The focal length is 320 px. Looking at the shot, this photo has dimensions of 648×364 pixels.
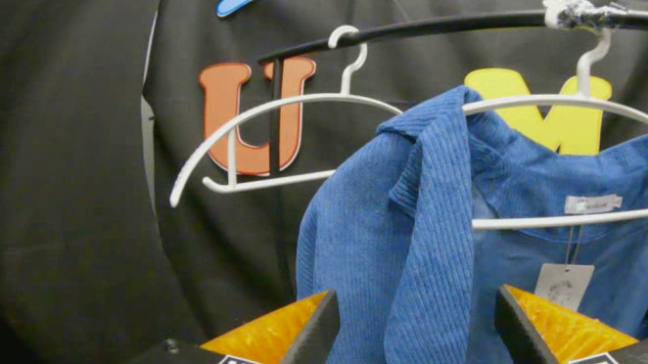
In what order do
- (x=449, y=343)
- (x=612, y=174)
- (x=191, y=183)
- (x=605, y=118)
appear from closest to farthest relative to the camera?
(x=449, y=343) → (x=612, y=174) → (x=605, y=118) → (x=191, y=183)

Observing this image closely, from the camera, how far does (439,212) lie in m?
0.142

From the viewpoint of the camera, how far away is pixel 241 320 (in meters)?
0.821

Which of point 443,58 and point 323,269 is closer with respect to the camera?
point 323,269

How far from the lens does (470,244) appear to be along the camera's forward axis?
13.8 centimetres

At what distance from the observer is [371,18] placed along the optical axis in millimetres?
566

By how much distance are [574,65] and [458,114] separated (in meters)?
0.584

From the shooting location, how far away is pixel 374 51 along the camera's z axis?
0.581m

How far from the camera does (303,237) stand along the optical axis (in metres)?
0.199

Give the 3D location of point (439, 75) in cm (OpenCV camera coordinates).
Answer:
(21.8, -24.0, 55.3)

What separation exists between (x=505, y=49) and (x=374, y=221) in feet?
1.847

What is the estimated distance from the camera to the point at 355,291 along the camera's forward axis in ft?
0.587

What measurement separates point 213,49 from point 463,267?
29.87 inches

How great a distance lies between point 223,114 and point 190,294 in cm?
59.1

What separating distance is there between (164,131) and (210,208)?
24.8 centimetres

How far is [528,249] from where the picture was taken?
19.2cm

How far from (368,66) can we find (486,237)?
50.3 cm

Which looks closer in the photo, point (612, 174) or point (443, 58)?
point (612, 174)

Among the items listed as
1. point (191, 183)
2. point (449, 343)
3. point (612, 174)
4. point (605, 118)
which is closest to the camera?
point (449, 343)

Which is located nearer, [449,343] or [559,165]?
[449,343]

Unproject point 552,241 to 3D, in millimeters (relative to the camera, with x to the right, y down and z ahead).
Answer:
(165, 56, 184)

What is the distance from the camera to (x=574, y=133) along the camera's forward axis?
47.7cm

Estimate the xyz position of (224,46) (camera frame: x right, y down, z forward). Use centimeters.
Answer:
(-26.3, -35.0, 66.7)
